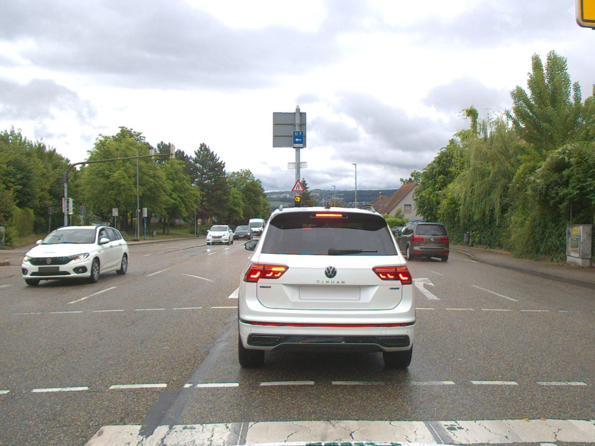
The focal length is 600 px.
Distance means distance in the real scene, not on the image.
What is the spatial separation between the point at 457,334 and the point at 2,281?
46.7ft

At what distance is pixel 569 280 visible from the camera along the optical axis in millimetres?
17345

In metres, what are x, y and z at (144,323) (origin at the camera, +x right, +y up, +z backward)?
(-2.31, -1.45, -9.17)

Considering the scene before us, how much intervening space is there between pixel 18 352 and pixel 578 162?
738 inches

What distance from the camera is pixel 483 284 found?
1567cm

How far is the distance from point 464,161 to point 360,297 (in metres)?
36.8

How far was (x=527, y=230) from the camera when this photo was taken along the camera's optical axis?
24317mm

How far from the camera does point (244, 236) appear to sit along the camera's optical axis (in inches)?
2449

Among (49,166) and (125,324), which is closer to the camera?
(125,324)

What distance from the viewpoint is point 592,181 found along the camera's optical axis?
62.0ft

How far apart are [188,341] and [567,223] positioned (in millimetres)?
17702

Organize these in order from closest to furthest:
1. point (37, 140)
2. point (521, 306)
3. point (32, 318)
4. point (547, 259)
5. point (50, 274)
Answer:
point (32, 318)
point (521, 306)
point (50, 274)
point (547, 259)
point (37, 140)

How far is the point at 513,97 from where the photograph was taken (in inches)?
978

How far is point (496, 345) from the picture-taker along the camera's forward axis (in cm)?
762

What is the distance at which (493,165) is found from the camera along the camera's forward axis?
33337 millimetres

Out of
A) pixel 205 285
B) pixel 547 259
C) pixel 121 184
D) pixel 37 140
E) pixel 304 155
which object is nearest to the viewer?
pixel 205 285

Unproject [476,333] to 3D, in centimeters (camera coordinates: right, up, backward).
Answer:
(257, -151, -849)

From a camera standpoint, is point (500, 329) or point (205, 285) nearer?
point (500, 329)

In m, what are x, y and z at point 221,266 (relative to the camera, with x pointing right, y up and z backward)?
(-2.66, -1.47, -21.24)

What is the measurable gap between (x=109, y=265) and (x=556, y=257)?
16609 millimetres

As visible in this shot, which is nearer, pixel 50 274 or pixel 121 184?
pixel 50 274

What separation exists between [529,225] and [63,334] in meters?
20.5

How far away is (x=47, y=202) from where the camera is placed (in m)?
59.8
